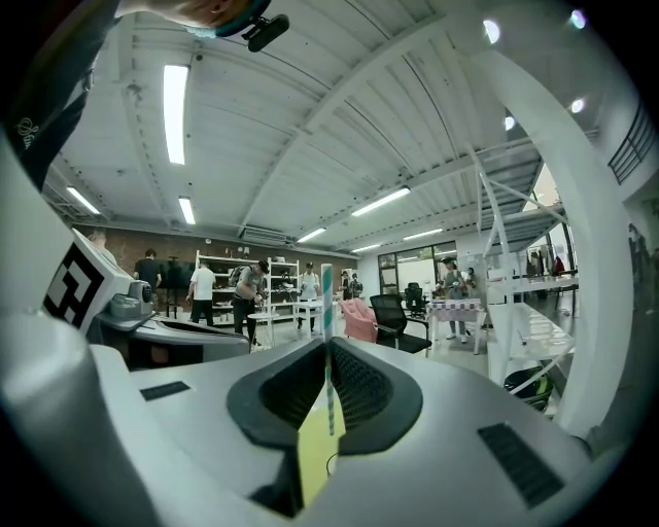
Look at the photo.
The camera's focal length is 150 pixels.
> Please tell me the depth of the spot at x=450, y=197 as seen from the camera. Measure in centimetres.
It's 267.3 cm away.
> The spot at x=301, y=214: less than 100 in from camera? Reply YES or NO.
NO.
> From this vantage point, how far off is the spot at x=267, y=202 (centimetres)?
304.0 cm from the camera.
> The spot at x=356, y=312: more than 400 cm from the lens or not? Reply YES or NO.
NO.
